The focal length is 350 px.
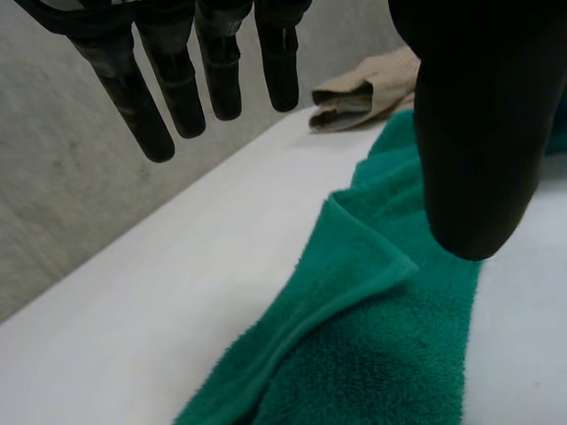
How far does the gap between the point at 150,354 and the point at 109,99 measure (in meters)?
0.481

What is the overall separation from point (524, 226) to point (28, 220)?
62.0 cm

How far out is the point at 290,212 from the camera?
0.407 metres

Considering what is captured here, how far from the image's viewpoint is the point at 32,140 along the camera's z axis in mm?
520

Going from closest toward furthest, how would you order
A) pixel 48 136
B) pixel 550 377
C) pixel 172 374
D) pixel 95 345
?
pixel 550 377 → pixel 172 374 → pixel 95 345 → pixel 48 136

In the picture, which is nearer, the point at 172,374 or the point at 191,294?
the point at 172,374

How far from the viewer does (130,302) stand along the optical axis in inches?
15.04

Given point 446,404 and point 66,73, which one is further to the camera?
point 66,73

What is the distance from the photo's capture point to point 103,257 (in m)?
0.559

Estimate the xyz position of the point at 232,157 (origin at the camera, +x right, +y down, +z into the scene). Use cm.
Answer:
(-11.4, -12.9, 76.8)

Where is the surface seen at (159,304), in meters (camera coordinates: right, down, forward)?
(-0.127, 0.090, 0.351)

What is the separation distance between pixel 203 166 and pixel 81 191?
0.797 feet

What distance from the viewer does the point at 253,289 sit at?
304mm

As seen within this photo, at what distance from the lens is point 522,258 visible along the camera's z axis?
0.219 metres

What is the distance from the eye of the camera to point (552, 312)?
0.591 feet

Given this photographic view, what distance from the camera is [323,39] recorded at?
3.227ft

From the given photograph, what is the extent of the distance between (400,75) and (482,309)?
0.407 m

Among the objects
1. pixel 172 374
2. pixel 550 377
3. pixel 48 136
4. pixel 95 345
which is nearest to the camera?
pixel 550 377

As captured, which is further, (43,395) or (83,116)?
(83,116)

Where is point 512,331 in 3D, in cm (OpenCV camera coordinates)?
(11.9, 6.1, 18.0)

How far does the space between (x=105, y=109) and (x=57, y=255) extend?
0.841 ft

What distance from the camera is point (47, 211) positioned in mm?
538

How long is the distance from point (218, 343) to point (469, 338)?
17.1 cm
